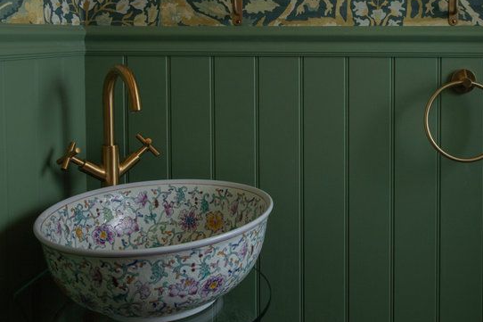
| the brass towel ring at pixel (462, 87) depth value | 1.8 m. |
